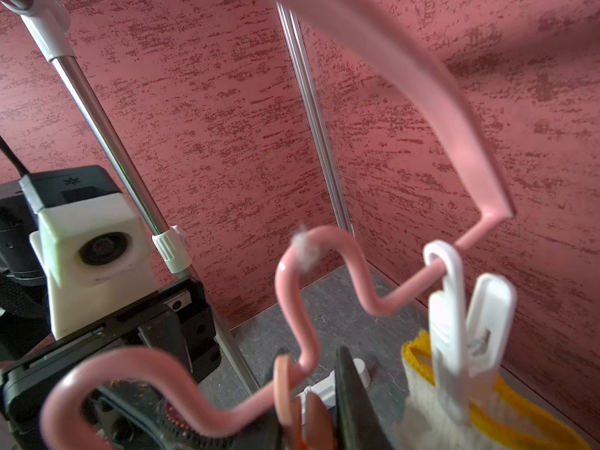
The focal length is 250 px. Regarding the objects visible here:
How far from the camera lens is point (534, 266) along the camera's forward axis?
1.024 ft

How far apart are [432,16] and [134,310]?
1.384 feet

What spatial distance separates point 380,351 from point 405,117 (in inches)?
17.65

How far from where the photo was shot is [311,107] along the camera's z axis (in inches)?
28.09

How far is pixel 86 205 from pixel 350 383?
126mm

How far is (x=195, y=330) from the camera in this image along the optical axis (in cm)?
19.3

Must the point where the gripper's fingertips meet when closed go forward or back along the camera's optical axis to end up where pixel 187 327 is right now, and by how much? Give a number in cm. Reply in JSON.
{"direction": "forward", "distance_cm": 9.0}

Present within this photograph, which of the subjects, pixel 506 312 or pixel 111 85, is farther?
pixel 111 85

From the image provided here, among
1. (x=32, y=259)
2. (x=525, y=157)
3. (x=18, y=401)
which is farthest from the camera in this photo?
(x=525, y=157)

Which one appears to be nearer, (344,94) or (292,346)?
(344,94)

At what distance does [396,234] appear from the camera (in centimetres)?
60.3

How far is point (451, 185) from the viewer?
1.256 ft

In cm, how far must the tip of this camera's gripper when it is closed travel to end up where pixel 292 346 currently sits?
59.9

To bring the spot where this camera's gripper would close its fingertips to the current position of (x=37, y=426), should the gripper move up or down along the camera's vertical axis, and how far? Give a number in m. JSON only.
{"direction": "down", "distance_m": 0.038}

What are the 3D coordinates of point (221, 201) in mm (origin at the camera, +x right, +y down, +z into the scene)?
(-218, -62, 727)

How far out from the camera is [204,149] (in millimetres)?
674

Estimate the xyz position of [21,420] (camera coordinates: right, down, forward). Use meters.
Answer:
(-0.124, 0.081, 0.121)

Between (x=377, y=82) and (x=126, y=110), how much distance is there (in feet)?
1.84

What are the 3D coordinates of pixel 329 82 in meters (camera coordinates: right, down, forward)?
(0.073, -0.323, 0.604)

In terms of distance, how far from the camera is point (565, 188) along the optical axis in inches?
9.67

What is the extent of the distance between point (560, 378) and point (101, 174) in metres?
0.57

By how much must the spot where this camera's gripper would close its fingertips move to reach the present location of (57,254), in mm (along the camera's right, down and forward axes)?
(-101, -38, 9)

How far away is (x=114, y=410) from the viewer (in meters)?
0.14

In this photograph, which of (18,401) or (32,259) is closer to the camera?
(18,401)

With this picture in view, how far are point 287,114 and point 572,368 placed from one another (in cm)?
73.6

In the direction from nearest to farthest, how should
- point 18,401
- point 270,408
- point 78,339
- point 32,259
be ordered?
point 270,408
point 18,401
point 78,339
point 32,259

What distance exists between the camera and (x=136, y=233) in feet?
0.40
